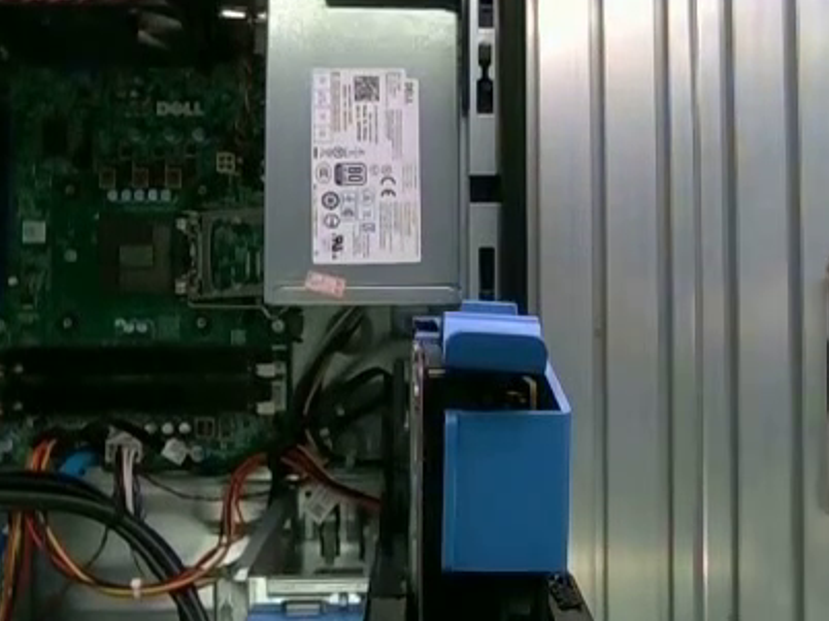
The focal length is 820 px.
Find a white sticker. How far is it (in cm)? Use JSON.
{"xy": [361, 108], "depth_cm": 32.3}
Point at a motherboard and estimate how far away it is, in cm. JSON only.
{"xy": [60, 260], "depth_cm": 45.4}
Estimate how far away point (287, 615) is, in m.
0.308
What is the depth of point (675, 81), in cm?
48.9
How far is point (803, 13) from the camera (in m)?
0.492
